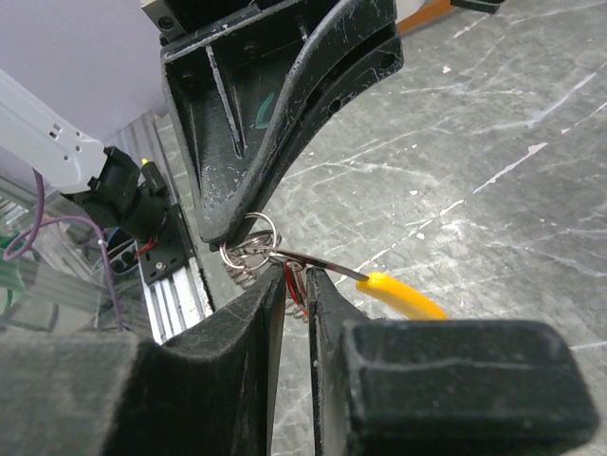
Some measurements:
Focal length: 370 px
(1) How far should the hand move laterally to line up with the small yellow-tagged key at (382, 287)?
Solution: 3.0 centimetres to the right, roughly.
